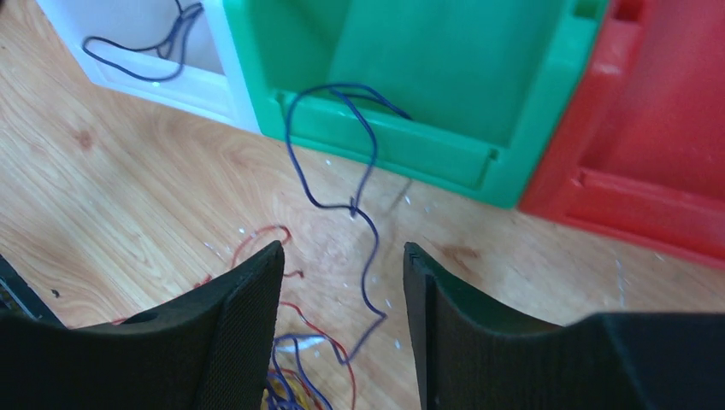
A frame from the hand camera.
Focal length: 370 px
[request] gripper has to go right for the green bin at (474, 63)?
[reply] yep
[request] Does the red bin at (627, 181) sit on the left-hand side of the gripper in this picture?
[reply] nope
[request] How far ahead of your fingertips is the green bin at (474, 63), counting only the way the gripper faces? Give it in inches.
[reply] Around 3.4 in forward.
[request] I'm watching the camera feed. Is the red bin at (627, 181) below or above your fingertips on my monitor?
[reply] In the photo, the red bin at (627, 181) is above the fingertips.
